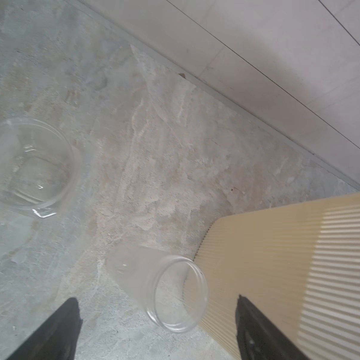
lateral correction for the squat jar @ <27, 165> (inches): left 7
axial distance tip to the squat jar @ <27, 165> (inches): 8
